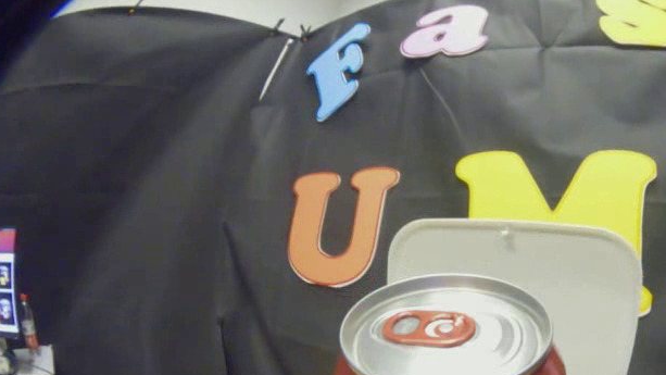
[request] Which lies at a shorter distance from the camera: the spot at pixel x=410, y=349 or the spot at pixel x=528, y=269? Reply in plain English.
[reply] Looks like the spot at pixel x=410, y=349.
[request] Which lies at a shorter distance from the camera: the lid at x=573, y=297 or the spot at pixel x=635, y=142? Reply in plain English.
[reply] Looks like the lid at x=573, y=297.
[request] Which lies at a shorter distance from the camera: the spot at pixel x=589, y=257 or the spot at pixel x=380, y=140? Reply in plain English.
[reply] Looks like the spot at pixel x=589, y=257.
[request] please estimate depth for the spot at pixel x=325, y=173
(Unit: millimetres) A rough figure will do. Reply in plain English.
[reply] About 875 millimeters from the camera.
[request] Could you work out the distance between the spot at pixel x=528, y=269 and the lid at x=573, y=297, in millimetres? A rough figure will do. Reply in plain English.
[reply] It's about 38 millimeters.
